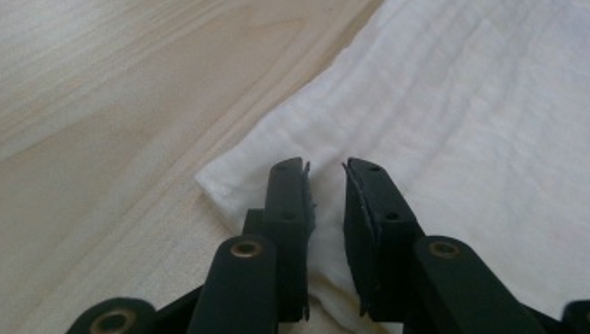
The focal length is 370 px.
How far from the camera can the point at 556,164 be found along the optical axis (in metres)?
0.125

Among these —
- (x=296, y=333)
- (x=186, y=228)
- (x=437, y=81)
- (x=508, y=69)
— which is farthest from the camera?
(x=508, y=69)

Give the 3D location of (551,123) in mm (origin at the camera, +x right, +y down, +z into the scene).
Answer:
(93, -16, 136)

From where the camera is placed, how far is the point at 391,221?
0.072 m

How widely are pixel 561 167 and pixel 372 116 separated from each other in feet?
0.239

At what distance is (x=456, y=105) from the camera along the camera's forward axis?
0.410ft

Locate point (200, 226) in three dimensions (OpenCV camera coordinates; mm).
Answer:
(-27, 17, 108)

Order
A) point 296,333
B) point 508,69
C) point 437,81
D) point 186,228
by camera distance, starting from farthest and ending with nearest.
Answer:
point 508,69 → point 437,81 → point 186,228 → point 296,333

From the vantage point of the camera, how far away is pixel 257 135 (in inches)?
4.23

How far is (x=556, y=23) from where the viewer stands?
0.582 feet

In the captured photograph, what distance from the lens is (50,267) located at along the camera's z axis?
0.097m

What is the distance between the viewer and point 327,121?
108mm

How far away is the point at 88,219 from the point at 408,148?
94 mm

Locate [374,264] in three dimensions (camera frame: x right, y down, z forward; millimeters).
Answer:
(16, 19, 73)

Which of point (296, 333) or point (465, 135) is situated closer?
point (296, 333)

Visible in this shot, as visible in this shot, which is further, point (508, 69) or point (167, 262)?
point (508, 69)

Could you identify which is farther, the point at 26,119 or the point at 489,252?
the point at 26,119

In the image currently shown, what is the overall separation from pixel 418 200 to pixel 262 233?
0.046 metres

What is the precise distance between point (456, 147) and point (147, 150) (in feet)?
0.315

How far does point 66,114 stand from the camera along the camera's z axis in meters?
0.121

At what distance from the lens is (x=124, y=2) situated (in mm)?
151

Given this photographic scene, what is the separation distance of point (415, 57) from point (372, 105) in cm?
3.4

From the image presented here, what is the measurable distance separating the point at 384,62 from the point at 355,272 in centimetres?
7.6
